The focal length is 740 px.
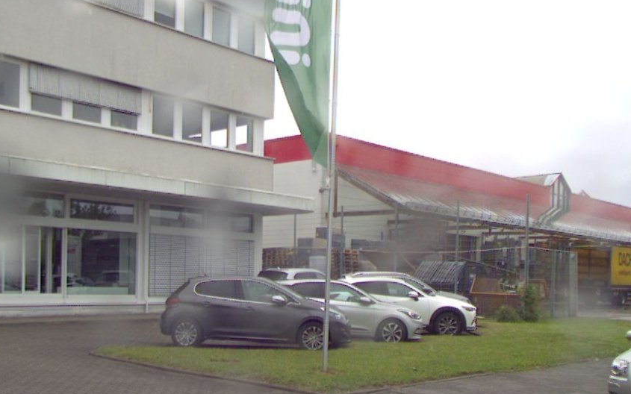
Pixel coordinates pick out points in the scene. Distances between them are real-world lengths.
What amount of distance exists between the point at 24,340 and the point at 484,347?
9.38 meters

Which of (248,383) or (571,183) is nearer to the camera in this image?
(248,383)

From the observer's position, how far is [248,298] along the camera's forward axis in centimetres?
1457

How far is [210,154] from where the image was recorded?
26360 millimetres

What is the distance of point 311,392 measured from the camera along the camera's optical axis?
950 cm

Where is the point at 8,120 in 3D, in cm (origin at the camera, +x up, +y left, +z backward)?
(212, 864, -2027)

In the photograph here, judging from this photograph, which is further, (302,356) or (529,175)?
(529,175)

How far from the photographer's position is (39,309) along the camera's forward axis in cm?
2064

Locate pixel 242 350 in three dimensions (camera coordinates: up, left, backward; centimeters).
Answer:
(-273, 137, -1355)

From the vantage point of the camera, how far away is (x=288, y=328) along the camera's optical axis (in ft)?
47.5

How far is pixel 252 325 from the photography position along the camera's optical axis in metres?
14.5

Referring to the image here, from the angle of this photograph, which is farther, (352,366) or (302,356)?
(302,356)

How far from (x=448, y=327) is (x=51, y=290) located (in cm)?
1178

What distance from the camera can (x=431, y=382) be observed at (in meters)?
10.9

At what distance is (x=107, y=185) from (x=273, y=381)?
1218 cm

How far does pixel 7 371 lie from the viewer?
403 inches

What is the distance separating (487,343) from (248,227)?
1372 centimetres

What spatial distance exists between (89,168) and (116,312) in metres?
5.04

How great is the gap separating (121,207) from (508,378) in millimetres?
15529

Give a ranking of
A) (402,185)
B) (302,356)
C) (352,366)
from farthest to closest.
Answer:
1. (402,185)
2. (302,356)
3. (352,366)

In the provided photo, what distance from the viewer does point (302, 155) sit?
41006 millimetres

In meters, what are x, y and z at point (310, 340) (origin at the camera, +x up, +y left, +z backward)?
(-2.70, 0.11, -14.47)

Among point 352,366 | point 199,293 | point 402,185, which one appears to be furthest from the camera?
point 402,185
